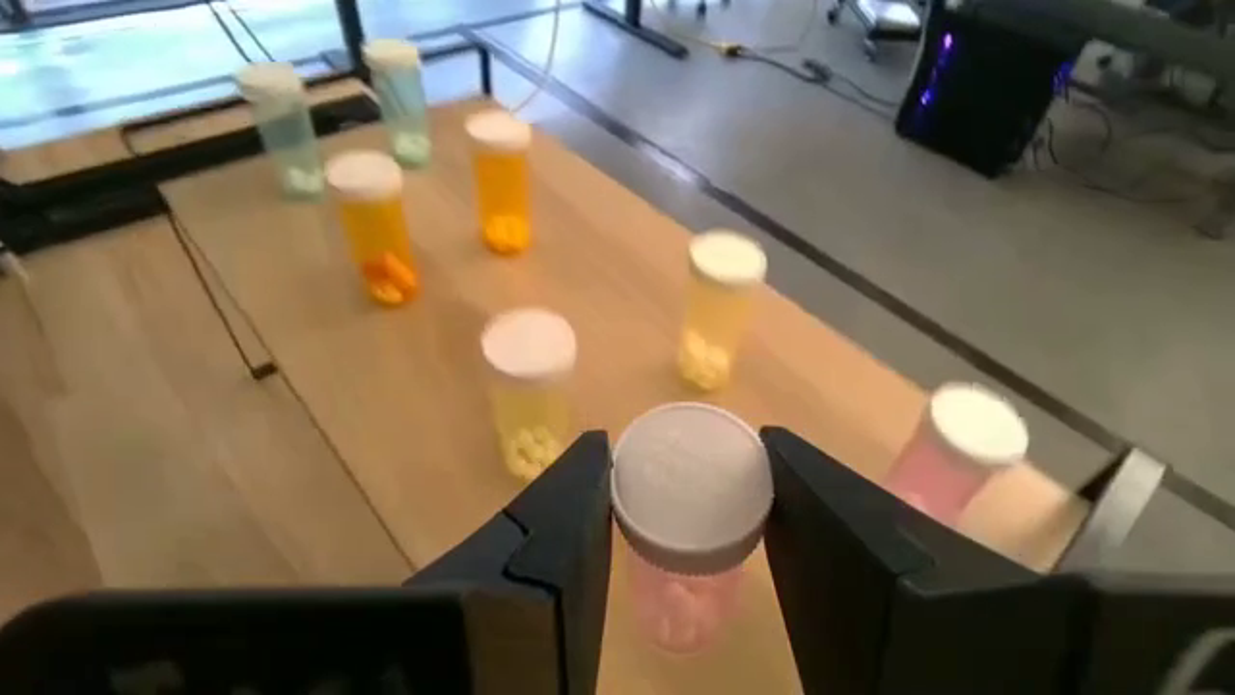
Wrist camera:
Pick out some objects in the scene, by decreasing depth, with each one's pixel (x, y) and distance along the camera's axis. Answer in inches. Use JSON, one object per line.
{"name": "black computer tower", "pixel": [979, 91], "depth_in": 94.8}
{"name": "yellow pill bottle", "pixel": [500, 143], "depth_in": 10.2}
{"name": "yellow pill bottle", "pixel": [365, 188], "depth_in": 8.9}
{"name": "yellow pill bottle", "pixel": [728, 269], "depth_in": 8.2}
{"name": "yellow pill bottle", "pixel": [531, 352], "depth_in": 7.0}

